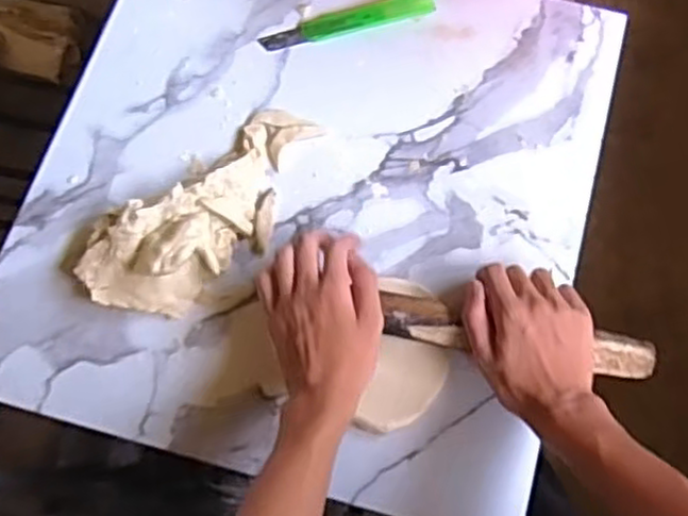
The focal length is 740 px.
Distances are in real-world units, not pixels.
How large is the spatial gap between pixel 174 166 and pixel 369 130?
184mm

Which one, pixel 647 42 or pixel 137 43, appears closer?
pixel 137 43

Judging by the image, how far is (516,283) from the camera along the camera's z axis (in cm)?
60.3

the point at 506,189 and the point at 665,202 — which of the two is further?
the point at 665,202

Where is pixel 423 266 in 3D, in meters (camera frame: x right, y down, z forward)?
(0.072, 0.006, 0.664)

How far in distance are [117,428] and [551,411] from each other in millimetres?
356

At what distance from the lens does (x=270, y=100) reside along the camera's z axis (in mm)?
709

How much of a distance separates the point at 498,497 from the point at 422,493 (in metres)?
0.06

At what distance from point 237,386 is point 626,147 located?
3.923ft

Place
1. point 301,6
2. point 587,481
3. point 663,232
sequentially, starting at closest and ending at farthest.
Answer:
point 587,481
point 301,6
point 663,232

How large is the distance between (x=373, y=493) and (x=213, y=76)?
403 mm

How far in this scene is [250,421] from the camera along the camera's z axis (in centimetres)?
65.9

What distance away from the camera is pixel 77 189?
2.361 feet

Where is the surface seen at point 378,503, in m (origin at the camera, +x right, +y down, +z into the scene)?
(0.031, 0.194, 0.640)

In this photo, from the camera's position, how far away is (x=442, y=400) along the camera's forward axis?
64.4cm

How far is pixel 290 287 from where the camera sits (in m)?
0.60

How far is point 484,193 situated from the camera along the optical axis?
0.67 meters

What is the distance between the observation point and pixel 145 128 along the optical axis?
0.72m

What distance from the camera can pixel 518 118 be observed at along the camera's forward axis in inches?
26.75

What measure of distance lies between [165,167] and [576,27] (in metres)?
0.42

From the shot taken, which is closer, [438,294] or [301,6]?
[438,294]

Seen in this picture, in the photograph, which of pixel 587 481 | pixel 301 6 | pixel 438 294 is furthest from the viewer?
pixel 301 6

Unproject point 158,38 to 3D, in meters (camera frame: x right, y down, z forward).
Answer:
(-0.181, -0.216, 0.733)
